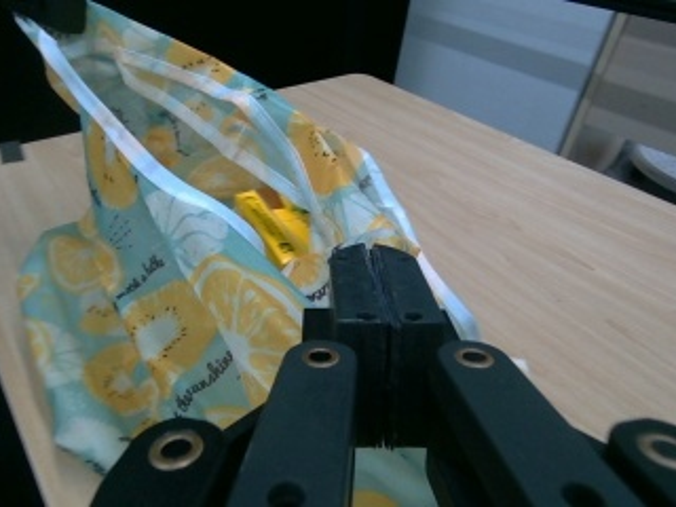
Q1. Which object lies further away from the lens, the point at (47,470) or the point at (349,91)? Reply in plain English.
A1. That's the point at (349,91).

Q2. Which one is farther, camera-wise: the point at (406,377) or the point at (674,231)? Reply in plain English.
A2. The point at (674,231) sits farther back.

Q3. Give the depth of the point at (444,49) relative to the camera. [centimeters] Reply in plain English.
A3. It's 163.8 cm away.

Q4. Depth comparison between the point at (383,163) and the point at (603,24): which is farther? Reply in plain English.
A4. The point at (603,24) is farther.

